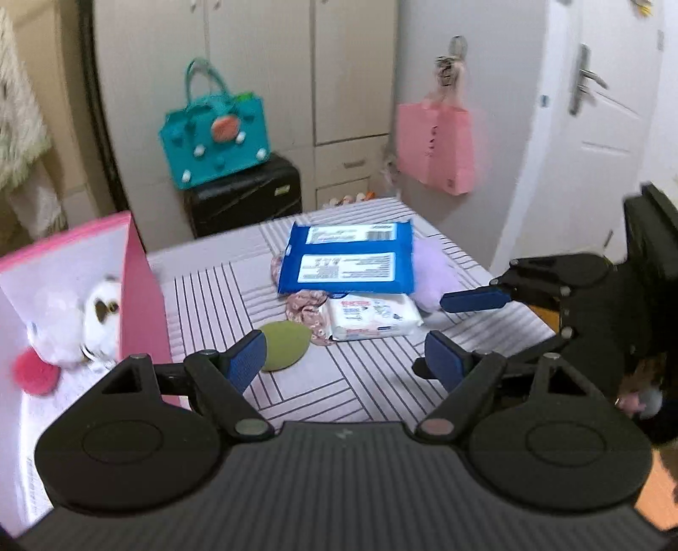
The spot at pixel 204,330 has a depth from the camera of 28.7 cm.
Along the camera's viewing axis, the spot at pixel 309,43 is 87.3 cm out.
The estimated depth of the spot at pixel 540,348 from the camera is 15.2 cm.
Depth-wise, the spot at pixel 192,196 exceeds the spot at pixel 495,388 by 71.6 cm.
